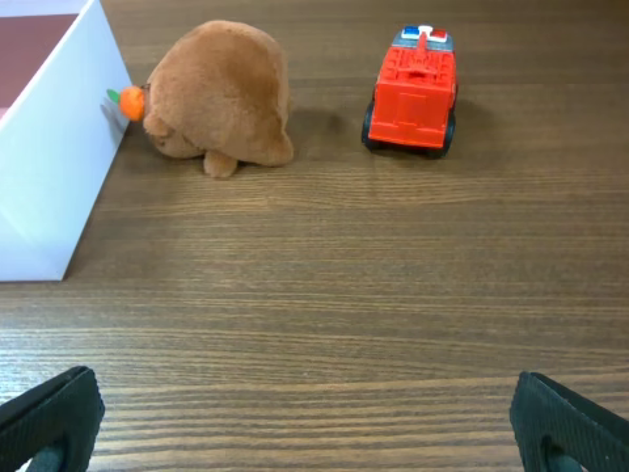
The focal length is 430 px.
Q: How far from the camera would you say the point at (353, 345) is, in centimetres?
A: About 22.8 centimetres.
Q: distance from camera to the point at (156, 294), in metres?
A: Around 0.250 metres.
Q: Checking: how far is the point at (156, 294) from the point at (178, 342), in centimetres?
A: Approximately 3.6 centimetres.
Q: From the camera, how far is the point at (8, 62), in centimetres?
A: I'd estimate 33.7 centimetres.
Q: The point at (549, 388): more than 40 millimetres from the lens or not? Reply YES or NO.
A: YES
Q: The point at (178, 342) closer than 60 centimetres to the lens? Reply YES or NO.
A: YES
